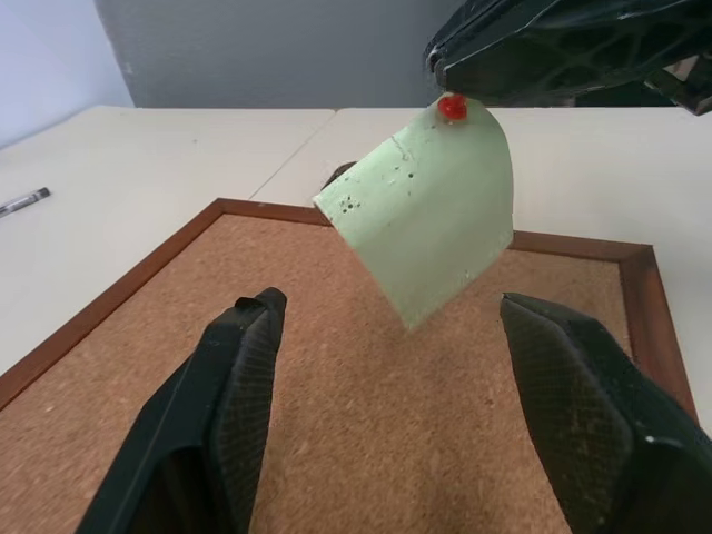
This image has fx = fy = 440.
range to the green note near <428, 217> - 12 centimetres.
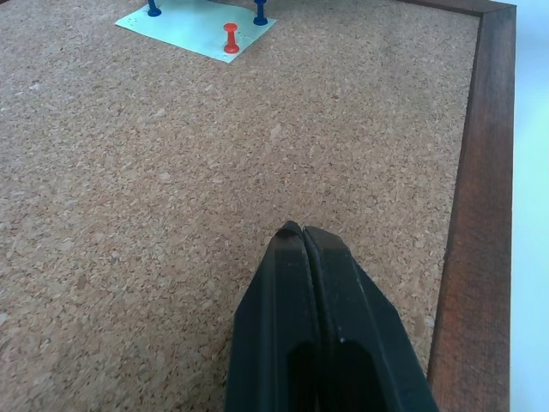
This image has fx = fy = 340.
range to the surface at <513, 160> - 13 centimetres.
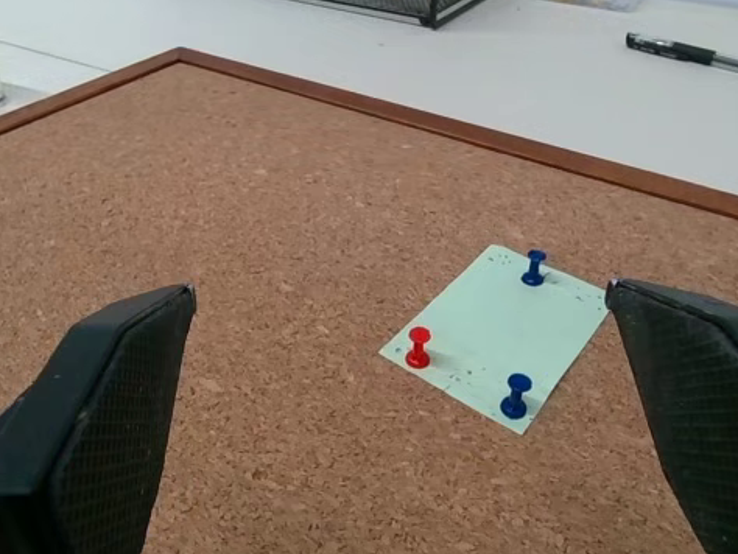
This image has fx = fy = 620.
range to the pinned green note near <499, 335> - 20 centimetres.
